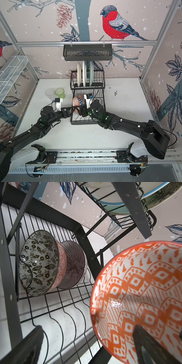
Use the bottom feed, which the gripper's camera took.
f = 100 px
1. If we only count the gripper's forward direction, how far is the bowls at x=39, y=264 from the fingertips?
Around 164 mm.
2. If I wanted my jaws lined up with the bowls at x=39, y=264, how far would I slide sideways?
110 mm left.
